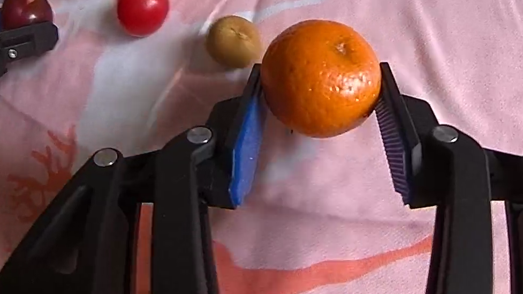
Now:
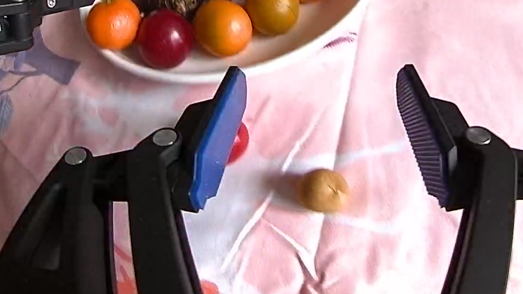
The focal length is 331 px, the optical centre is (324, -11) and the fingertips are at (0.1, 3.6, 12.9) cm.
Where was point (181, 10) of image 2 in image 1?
out of view
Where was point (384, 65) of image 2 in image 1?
out of view
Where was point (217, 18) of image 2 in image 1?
out of view
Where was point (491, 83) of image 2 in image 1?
out of view
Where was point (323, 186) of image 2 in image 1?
[225, 29]
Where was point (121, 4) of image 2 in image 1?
out of view
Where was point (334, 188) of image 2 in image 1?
[238, 31]
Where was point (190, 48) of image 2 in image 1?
out of view
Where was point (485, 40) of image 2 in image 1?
out of view
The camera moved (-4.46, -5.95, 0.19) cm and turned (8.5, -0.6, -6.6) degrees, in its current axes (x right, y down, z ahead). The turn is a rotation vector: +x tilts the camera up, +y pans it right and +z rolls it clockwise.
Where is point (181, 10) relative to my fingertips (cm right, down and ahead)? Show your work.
In image 1: out of view, so can't triangulate
Estimated depth ≈ 20.6 cm
Right of the camera ≈ -9.5 cm
Down from the camera ≈ 1.4 cm
From the fingertips = (right, down, depth) − fingertips = (-9.5, 1.4, 20.6) − (0.1, 3.6, 12.9) = (-9.6, -2.2, 7.7) cm
Between the fingers? no
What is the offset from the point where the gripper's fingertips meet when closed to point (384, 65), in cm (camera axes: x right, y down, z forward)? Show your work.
In image 1: out of view, so can't triangulate
Estimated depth ≈ 21.3 cm
Right of the camera ≈ 4.0 cm
Down from the camera ≈ 5.0 cm
From the fingertips = (right, down, depth) − fingertips = (4.0, 5.0, 21.3) − (0.1, 3.6, 12.9) = (3.9, 1.4, 8.4) cm
Between the fingers? no
